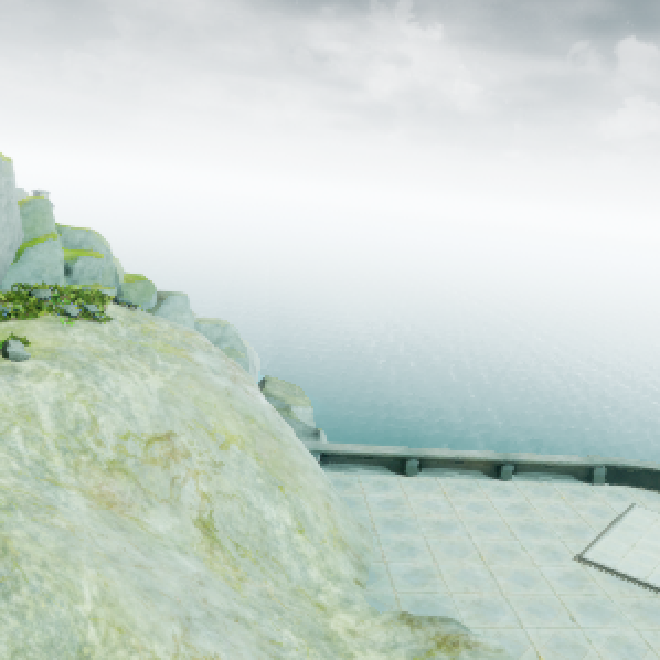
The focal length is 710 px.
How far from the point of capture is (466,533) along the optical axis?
2265 centimetres

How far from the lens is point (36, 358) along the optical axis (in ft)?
58.3

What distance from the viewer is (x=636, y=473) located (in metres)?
27.6

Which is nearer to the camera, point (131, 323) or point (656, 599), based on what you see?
point (656, 599)

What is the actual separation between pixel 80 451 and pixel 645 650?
552 inches

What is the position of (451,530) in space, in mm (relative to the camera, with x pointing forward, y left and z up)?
(22716, -3870, -6181)

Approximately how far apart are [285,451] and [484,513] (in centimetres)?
753

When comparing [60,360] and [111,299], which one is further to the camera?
[111,299]

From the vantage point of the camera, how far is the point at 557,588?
1987 cm

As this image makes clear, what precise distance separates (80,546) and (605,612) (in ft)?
44.5

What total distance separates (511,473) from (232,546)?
44.2 feet

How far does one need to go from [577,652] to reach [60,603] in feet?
39.4

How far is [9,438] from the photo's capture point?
14.9 metres

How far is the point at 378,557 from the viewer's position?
2074 centimetres

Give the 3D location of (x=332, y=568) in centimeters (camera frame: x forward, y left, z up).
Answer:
(1894, -11, -604)

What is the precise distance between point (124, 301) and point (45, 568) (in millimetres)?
14299

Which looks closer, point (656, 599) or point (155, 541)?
point (155, 541)

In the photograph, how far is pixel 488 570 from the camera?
20513mm

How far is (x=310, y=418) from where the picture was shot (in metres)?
30.2

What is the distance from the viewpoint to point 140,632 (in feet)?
39.4

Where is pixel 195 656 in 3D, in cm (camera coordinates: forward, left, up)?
(1252, 221, -537)

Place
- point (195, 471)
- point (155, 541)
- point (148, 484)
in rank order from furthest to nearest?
point (195, 471)
point (148, 484)
point (155, 541)

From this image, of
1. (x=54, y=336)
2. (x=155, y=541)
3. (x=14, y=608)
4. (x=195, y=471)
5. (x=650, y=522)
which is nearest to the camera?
(x=14, y=608)
